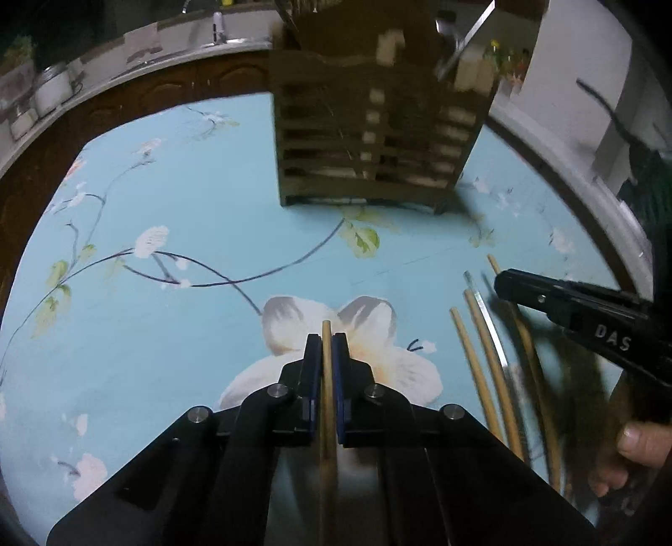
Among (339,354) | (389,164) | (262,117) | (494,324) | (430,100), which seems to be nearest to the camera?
(339,354)

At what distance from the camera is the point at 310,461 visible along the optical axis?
102 mm

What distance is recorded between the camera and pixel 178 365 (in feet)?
0.397

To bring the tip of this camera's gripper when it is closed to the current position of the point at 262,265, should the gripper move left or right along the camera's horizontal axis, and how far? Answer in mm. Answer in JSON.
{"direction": "left", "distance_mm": 39}

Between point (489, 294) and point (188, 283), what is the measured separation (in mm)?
211

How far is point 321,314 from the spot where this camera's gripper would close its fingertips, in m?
0.021

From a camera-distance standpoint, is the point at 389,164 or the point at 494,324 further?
the point at 389,164

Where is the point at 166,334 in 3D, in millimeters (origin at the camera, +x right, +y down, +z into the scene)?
(-93, 35, 130)

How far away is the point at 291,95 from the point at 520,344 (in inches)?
8.89

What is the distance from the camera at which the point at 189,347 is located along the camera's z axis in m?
0.127

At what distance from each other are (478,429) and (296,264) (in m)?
0.137

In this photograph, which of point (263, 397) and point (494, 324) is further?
point (494, 324)

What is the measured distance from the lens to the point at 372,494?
92mm

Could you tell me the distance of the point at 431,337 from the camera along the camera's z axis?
14.4 cm

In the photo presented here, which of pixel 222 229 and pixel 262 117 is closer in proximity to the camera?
pixel 222 229

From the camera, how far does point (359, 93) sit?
0.126 m

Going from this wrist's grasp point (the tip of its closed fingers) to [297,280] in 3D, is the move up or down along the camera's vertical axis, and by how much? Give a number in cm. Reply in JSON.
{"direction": "up", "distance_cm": 3.2}

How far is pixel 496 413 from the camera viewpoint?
116mm

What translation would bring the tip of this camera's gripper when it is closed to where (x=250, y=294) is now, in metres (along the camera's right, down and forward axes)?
(-0.043, -0.024, 0.020)

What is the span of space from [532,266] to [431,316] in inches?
5.55

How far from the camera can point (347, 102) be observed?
0.433 ft

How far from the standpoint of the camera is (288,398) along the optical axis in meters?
0.072

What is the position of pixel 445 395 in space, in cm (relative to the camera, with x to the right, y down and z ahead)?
(6.9, 6.8, 12.4)

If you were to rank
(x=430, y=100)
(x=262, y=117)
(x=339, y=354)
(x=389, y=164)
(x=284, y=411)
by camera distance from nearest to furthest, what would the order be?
1. (x=284, y=411)
2. (x=339, y=354)
3. (x=430, y=100)
4. (x=389, y=164)
5. (x=262, y=117)

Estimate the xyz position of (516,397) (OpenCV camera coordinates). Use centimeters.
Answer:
(12.6, 8.0, 12.0)

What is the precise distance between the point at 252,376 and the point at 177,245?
11.1 cm

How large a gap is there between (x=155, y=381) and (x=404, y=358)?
142mm
